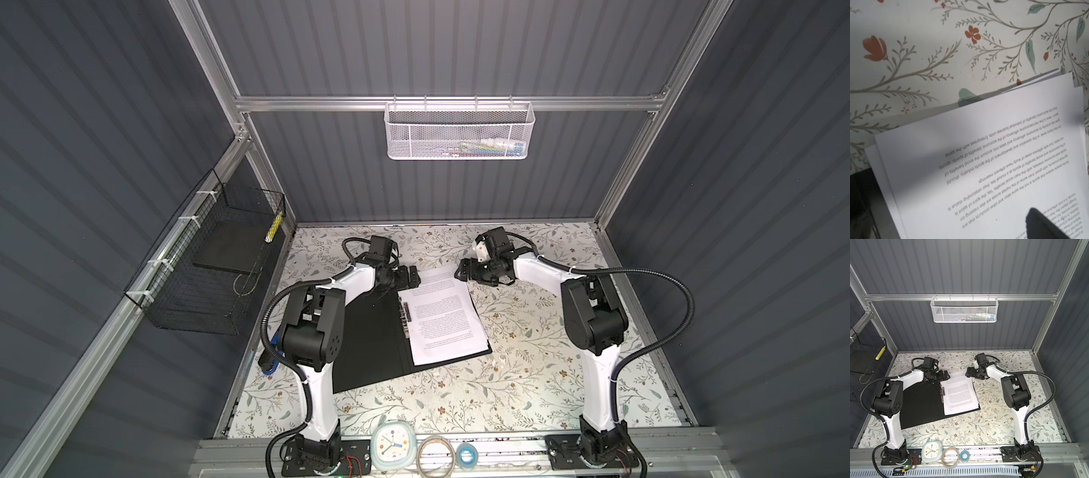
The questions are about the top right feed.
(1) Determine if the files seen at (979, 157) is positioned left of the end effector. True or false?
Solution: False
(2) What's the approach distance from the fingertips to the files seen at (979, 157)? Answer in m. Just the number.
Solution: 0.052
